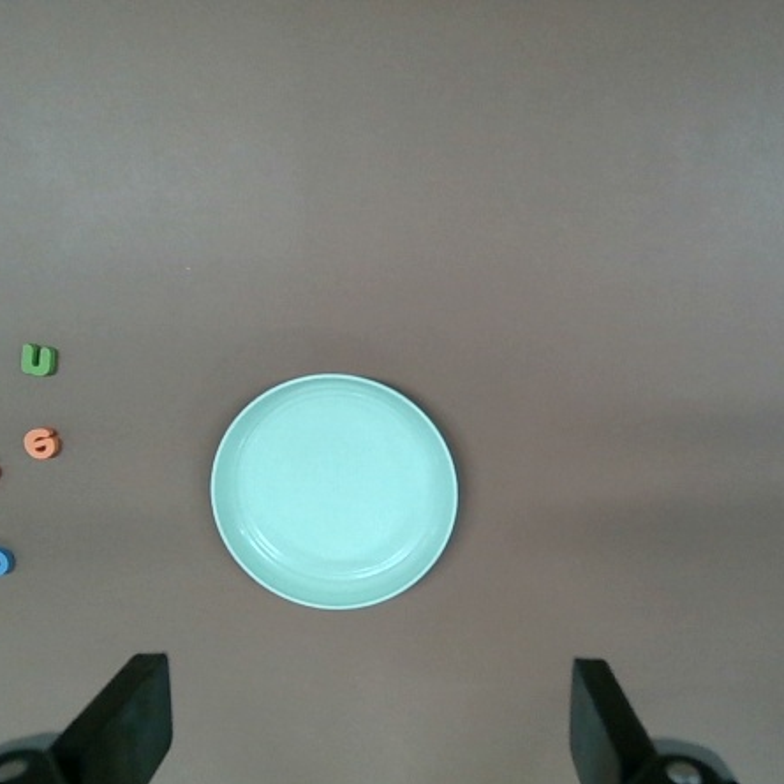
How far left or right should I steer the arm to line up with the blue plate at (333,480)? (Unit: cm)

left 5.9

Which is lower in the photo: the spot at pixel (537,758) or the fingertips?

the spot at pixel (537,758)

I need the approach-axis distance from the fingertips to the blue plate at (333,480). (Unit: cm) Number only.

40.4

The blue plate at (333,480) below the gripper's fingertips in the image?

no

